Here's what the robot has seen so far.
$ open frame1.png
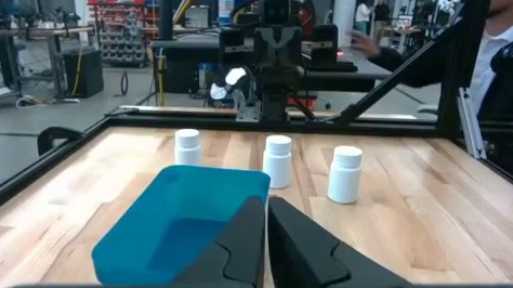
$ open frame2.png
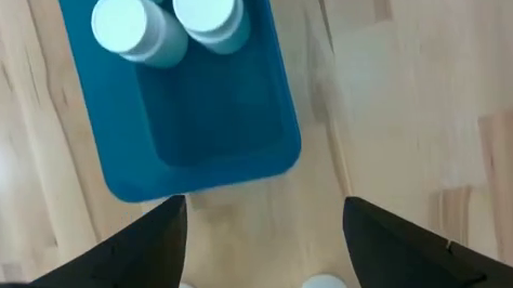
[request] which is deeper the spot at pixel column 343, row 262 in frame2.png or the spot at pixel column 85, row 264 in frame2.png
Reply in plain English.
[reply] The farther one is the spot at pixel column 343, row 262 in frame2.png.
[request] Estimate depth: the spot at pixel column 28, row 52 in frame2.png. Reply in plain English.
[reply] Approximately 284mm.
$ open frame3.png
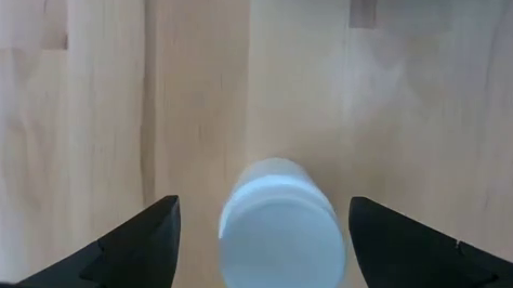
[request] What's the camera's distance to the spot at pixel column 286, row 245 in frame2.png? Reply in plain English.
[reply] It's 280mm away.
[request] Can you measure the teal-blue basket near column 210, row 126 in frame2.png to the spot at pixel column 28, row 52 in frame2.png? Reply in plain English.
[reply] Looks like 169mm.
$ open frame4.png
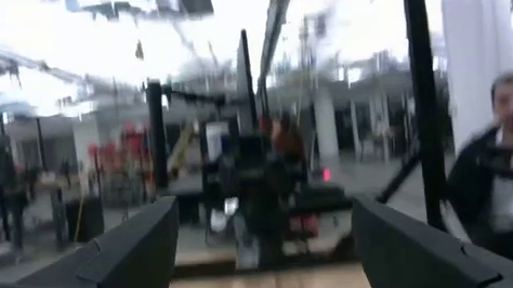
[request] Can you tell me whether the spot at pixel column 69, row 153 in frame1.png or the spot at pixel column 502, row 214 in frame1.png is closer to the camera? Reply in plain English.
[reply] Pretty sure it's the spot at pixel column 502, row 214 in frame1.png.
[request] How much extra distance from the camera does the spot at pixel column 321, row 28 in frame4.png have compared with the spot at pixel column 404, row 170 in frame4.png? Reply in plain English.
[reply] About 2953mm further away.
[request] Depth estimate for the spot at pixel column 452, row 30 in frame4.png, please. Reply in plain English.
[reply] The camera is 2848mm from the spot at pixel column 452, row 30 in frame4.png.
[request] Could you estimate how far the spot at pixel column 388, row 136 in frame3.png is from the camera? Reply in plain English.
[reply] That's 163mm.
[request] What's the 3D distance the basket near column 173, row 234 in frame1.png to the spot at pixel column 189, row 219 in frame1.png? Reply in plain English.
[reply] Around 34mm, point to point.
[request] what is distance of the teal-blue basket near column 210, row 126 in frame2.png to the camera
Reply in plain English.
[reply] Roughly 275mm.
